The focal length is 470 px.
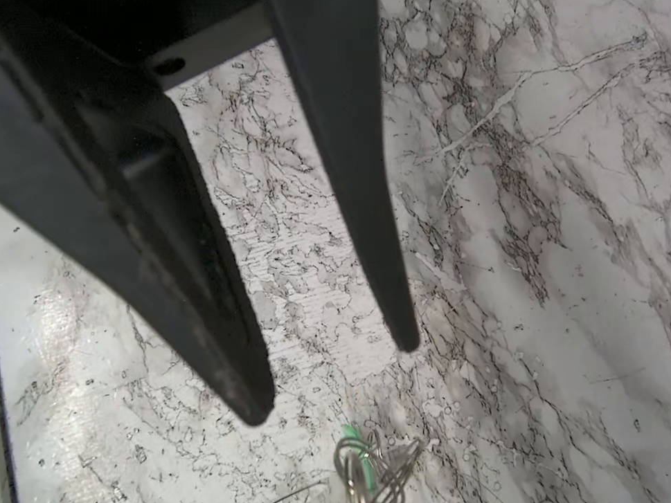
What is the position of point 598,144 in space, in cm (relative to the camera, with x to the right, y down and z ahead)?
(24.9, -9.4, 42.3)

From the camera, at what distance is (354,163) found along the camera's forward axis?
0.239 feet

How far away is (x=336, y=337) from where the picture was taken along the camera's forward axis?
341 millimetres

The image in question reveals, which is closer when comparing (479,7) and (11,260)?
(11,260)

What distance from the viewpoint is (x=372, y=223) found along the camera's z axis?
0.251ft

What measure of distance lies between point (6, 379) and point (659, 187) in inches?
21.23

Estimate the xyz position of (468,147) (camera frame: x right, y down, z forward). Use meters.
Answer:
(0.119, -0.086, 0.407)

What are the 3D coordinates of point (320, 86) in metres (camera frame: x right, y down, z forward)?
(-0.002, -0.022, 0.068)

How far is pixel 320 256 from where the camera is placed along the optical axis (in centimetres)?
36.1

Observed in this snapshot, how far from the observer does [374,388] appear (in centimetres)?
33.1

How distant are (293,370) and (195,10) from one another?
261 mm

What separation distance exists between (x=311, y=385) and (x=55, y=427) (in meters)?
0.162

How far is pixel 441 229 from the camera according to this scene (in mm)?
378

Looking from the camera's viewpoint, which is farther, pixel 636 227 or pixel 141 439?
pixel 636 227

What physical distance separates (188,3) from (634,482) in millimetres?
401

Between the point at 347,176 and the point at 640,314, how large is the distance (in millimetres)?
398

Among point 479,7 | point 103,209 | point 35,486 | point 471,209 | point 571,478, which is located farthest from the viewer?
point 479,7

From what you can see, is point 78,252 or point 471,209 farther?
point 471,209

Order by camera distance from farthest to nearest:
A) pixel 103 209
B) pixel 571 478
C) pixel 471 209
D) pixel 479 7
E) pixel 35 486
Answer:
pixel 479 7, pixel 471 209, pixel 571 478, pixel 35 486, pixel 103 209

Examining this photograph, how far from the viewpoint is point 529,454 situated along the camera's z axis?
325 millimetres

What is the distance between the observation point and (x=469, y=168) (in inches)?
15.73

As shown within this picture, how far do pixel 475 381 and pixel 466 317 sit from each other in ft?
0.154

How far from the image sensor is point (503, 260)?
374 millimetres
